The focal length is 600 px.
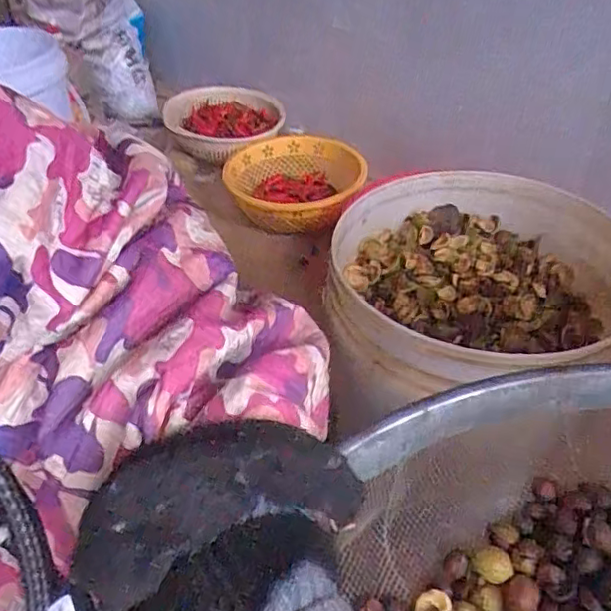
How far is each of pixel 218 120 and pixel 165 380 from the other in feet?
4.169

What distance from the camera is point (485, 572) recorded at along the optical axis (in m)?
0.337

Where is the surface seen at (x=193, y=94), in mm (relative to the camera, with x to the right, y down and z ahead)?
(-270, -510, 1454)

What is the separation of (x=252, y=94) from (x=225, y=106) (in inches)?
5.60

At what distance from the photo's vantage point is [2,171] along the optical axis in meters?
0.212

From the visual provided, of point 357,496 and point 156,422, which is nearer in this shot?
point 156,422

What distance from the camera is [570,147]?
97.5cm

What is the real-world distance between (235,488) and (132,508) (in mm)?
32

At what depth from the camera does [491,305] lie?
2.016 feet

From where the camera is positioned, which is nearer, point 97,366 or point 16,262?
point 16,262

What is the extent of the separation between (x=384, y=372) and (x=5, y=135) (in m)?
0.406

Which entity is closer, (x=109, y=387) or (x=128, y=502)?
(x=128, y=502)

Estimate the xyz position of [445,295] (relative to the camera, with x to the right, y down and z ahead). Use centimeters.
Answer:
(14.4, -1.1, 62.0)

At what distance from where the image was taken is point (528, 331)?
0.631 m

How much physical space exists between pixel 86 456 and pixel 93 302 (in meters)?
0.062

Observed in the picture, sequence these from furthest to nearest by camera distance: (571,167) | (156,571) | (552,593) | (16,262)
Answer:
(571,167) → (552,593) → (16,262) → (156,571)

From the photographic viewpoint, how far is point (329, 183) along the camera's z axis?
1306 millimetres

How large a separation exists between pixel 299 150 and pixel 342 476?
122.4 cm

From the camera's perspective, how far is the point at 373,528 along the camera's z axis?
34.0 cm

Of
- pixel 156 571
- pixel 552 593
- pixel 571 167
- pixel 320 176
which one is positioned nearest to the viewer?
pixel 156 571

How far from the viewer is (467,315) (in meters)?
0.606

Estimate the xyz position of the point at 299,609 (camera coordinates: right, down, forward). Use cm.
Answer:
(-0.2, 9.1, 18.1)

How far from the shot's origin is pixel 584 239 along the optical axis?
2.264 ft
